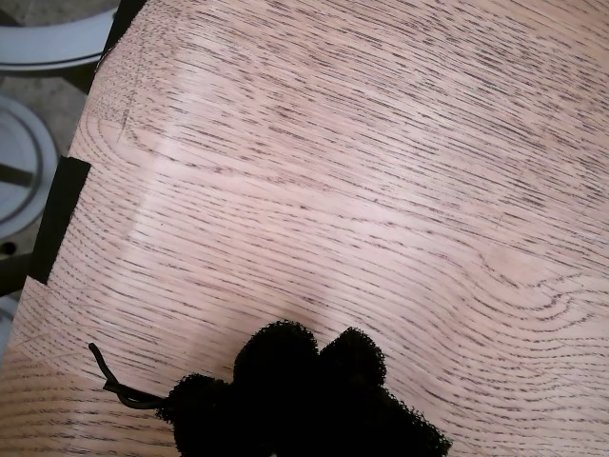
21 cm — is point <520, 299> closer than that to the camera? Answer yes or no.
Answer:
yes
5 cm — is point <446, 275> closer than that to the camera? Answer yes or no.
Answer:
no
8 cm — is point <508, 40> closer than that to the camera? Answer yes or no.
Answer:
no
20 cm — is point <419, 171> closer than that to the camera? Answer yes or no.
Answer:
yes
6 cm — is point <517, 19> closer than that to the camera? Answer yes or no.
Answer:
no
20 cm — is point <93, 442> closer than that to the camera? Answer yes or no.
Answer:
yes
